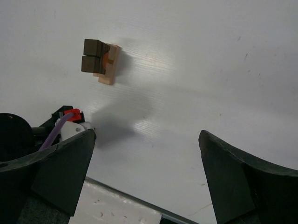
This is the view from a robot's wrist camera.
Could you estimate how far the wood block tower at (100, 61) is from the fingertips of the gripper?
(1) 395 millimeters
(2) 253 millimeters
2
